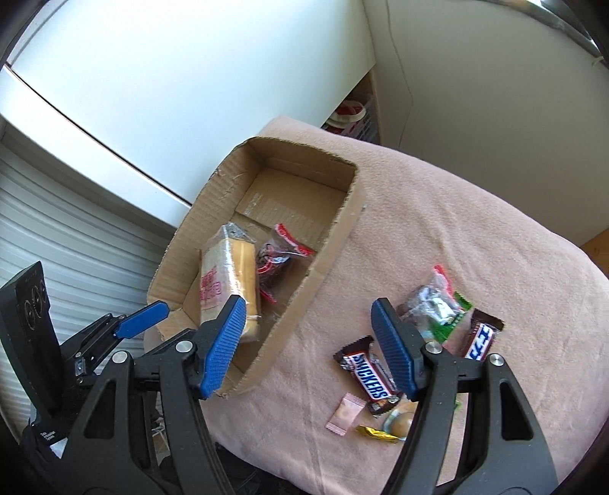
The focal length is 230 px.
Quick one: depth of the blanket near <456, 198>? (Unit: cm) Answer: Close to 21.8 centimetres.
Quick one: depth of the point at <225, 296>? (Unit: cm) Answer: Close to 19.5 centimetres.
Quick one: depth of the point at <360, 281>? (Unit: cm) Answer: Close to 22.8 centimetres.
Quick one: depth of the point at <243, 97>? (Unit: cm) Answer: Close to 30.3 centimetres.
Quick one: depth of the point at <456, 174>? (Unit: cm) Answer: Close to 66.3 centimetres.
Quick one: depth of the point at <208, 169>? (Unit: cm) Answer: Close to 32.1 centimetres.
